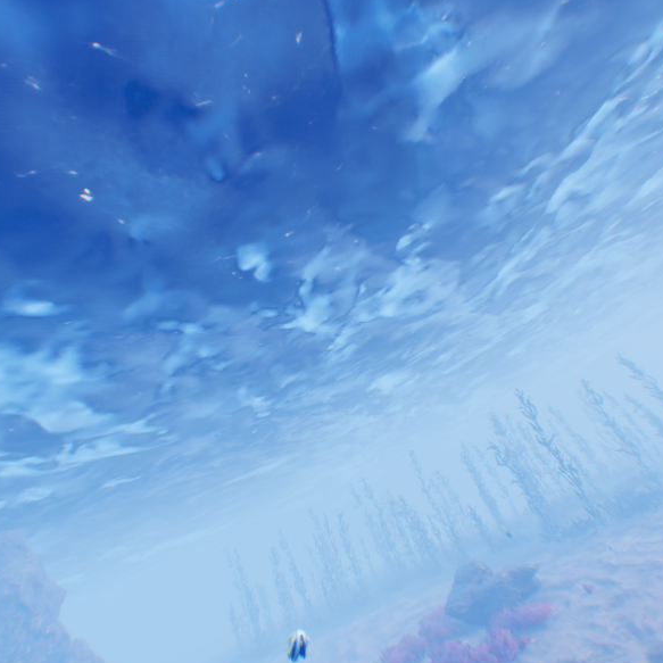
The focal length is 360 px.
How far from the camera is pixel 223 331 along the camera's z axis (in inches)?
532

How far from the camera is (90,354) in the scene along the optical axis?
38.3 feet

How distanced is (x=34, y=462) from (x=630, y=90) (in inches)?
1044

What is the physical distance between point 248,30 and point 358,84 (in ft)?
8.45

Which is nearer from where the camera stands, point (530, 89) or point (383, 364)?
point (530, 89)

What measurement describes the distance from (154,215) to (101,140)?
75.2 inches

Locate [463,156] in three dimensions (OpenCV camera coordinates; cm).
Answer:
(398, -528, 1099)

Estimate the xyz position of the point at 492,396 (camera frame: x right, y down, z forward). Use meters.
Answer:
(23.45, 9.42, 52.76)

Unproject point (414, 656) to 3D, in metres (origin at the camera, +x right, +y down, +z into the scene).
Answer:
(3.22, 12.63, 14.06)

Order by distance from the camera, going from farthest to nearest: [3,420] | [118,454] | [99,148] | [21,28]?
[118,454] > [3,420] > [99,148] > [21,28]

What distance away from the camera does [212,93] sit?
7.01 meters

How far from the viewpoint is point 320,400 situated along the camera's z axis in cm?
2428

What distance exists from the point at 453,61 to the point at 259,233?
20.5 ft

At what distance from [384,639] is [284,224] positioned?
2012 cm

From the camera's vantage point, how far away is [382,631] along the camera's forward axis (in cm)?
1926

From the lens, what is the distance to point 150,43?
19.9 feet

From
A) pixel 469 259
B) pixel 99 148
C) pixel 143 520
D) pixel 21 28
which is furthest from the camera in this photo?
pixel 143 520

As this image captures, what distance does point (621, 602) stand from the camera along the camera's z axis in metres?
11.1

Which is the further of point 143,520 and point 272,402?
point 143,520

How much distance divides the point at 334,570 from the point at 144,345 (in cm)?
3185

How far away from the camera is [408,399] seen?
3396cm

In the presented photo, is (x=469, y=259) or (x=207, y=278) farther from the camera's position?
(x=469, y=259)

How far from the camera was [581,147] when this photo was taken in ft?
42.3
